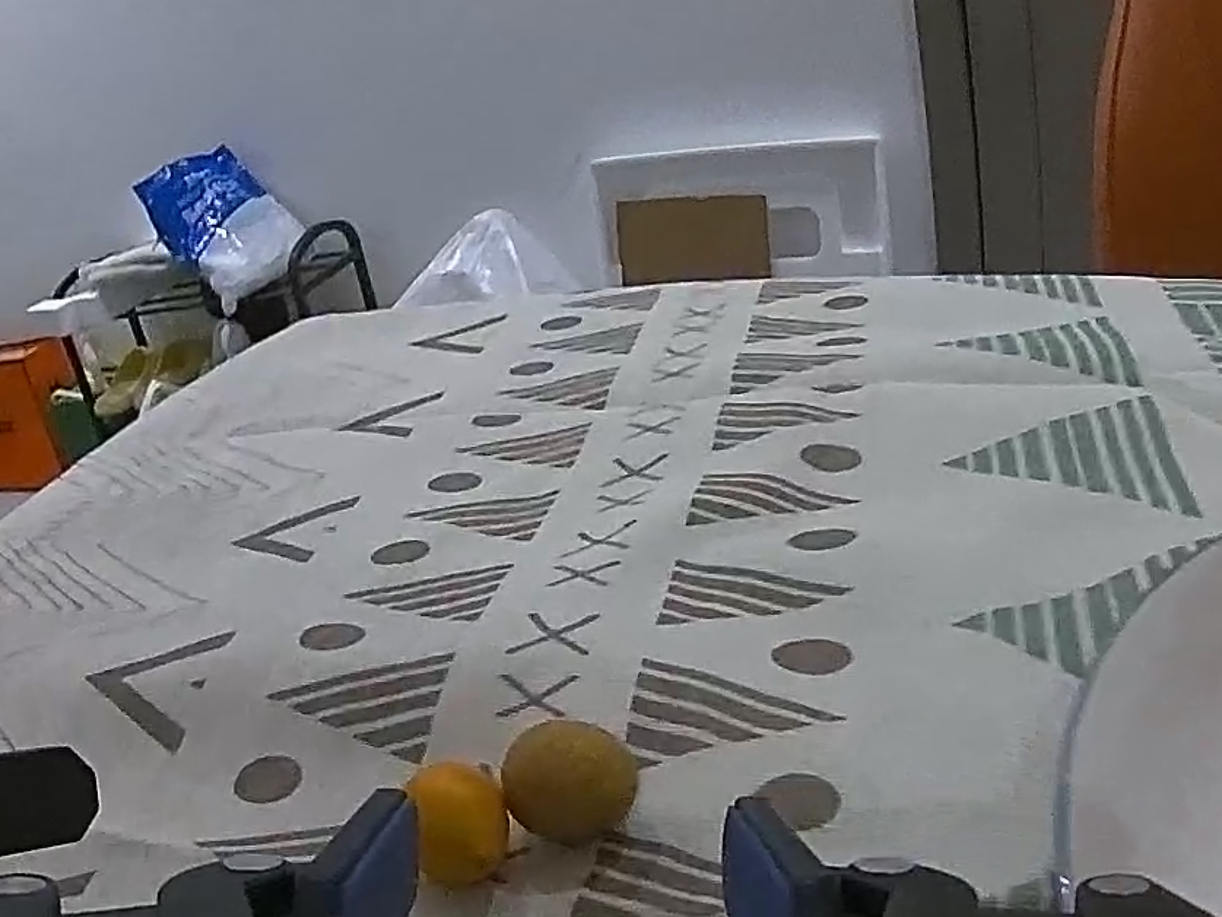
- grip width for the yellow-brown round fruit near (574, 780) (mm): 27
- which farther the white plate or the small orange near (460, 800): small orange
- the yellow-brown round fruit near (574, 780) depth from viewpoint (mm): 214
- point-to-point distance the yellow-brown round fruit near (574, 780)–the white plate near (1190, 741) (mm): 120
